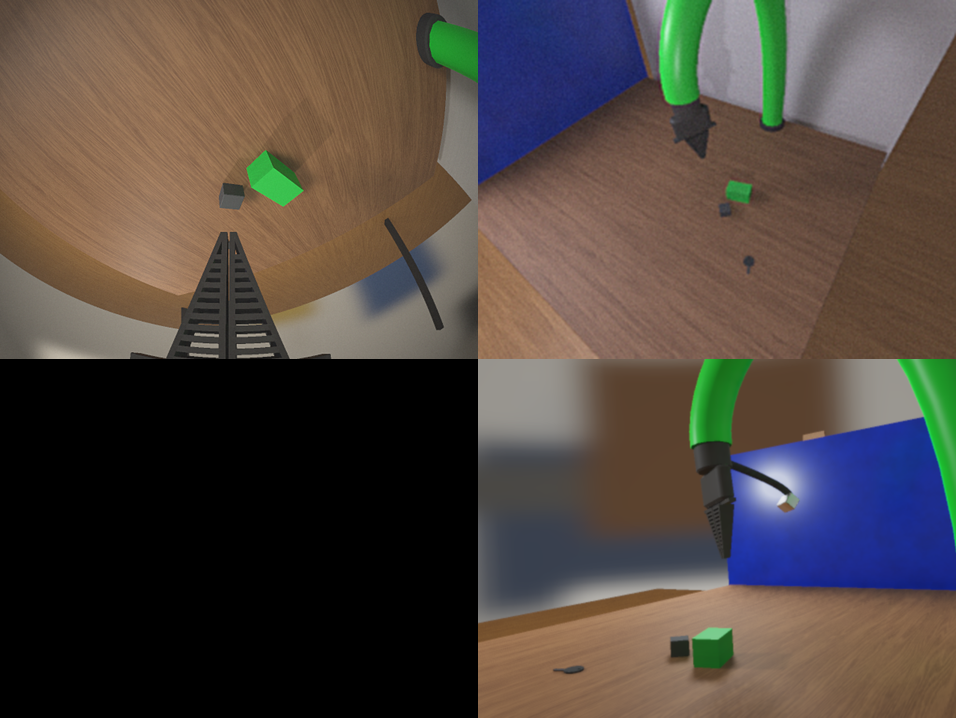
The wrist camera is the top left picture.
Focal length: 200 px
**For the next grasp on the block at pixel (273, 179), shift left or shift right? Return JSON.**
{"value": "right"}

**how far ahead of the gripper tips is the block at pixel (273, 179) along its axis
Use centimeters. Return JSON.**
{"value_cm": 10.6}

